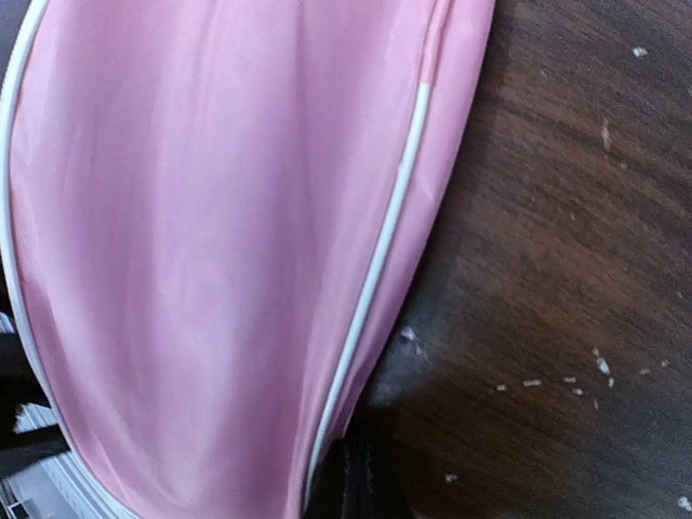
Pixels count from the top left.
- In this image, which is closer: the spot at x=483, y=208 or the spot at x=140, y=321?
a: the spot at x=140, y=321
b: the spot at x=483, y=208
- b
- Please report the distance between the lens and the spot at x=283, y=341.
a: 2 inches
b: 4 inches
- b
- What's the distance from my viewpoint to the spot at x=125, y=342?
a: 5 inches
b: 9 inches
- a
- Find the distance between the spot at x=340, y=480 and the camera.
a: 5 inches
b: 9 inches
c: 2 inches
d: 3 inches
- d
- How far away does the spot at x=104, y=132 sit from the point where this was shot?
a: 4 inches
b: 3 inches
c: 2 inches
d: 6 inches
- a
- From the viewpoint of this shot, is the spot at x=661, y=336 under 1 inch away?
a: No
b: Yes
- a
